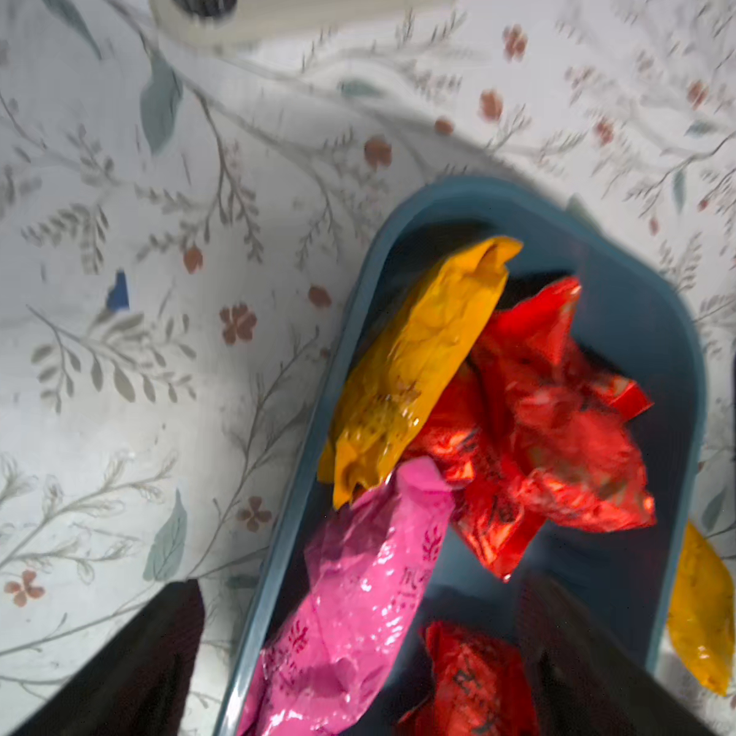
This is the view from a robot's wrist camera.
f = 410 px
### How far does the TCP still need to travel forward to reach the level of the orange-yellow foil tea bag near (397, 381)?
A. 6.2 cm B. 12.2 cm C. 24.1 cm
A.

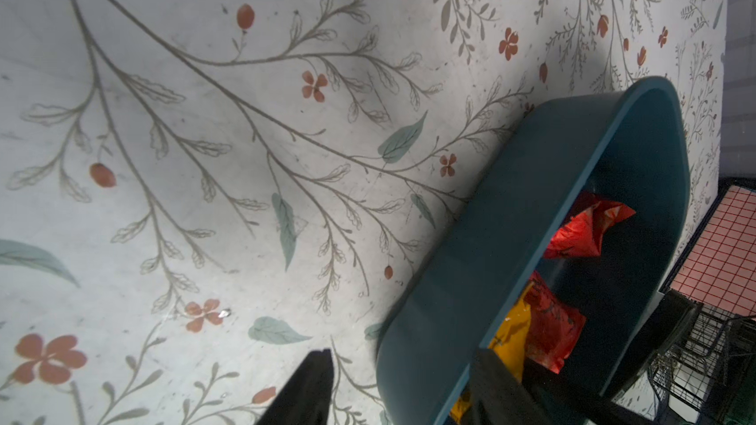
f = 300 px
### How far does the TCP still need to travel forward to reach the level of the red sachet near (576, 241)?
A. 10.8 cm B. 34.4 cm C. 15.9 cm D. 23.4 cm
A.

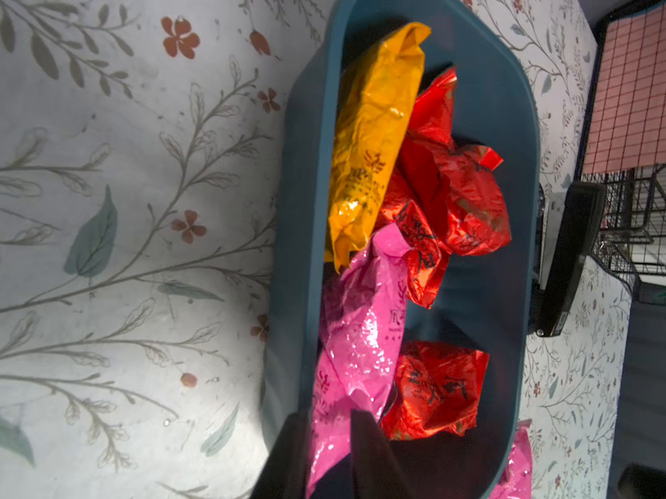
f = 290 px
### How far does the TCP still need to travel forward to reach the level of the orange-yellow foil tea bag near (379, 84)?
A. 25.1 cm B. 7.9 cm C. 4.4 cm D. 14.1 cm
B.

